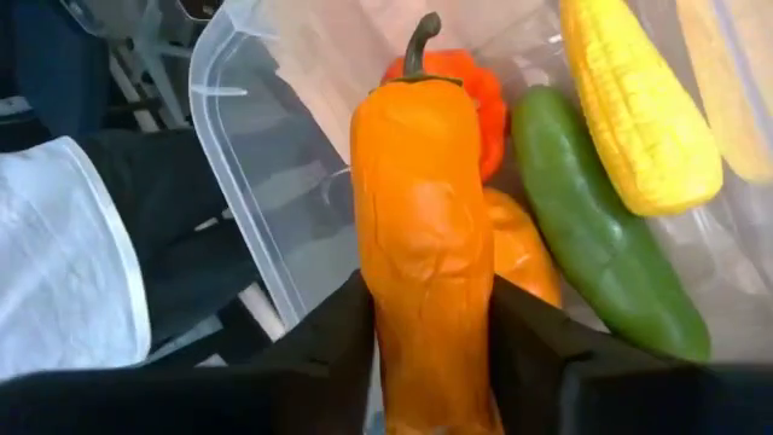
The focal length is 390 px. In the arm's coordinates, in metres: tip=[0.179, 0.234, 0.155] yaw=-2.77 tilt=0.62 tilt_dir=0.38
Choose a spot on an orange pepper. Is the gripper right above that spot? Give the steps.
Orange pepper: pixel (423, 230)
Where the gripper would land: (570, 171)
Offset right in the picture ≈ 0.009 m (as if seen from straight overhead; perspective puts the point's pixel left of the landing spot)
Offset up in the picture ≈ 0.025 m (as if seen from straight overhead; perspective puts the point's pixel below the landing spot)
Picture right, in the arm's axes = (cos(yaw), sin(yaw)) = (cos(-2.77), sin(-2.77)) = (-0.932, -0.363)
Picture up, in the arm's axes = (-sin(yaw), cos(yaw)) = (0.363, -0.932)
Move = offset right * picture right + offset up * picture up = 0.009 * (-0.932, -0.363) + 0.025 * (0.363, -0.932) = (0.001, -0.027) m
New position = tip + move = (0.179, 0.234) + (0.001, -0.027) = (0.180, 0.207) m
Distance to move = sqrt(0.001^2 + (-0.027)^2) = 0.027 m
Lined up (within 0.02 m)? 0.027 >= 0.02, so no
